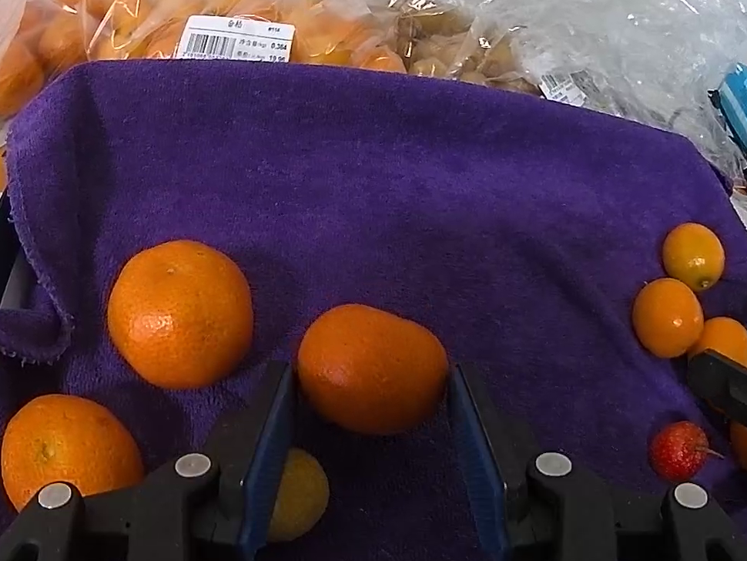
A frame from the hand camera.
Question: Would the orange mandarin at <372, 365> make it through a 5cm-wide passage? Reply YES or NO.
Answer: YES

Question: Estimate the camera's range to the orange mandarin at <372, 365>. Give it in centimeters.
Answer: 10.4

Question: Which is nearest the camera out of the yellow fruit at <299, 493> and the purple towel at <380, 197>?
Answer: yellow fruit

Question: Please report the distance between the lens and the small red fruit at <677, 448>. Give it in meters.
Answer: 0.134

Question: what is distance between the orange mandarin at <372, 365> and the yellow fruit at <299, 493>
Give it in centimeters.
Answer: 3.9

